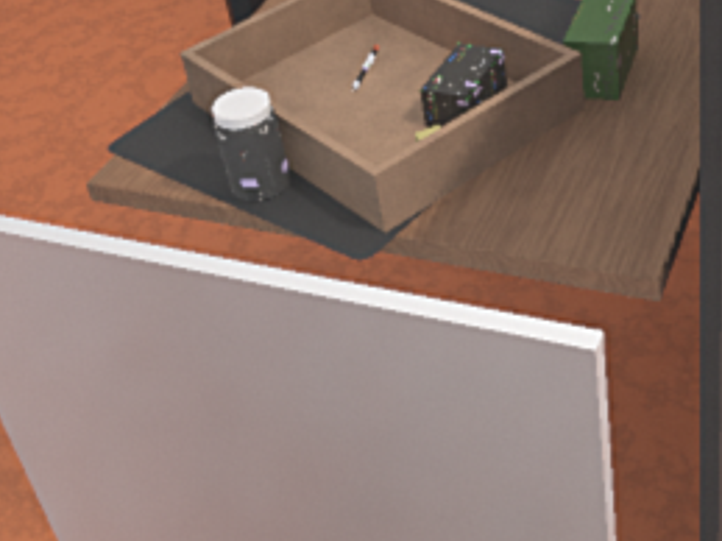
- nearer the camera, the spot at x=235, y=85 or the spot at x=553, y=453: The spot at x=553, y=453.
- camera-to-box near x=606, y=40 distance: 4.3 ft.
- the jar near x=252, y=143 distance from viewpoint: 4.2 ft.
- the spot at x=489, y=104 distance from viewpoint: 4.1 ft.
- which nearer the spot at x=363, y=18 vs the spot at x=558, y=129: The spot at x=558, y=129.
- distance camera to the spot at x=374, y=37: 5.1 ft.
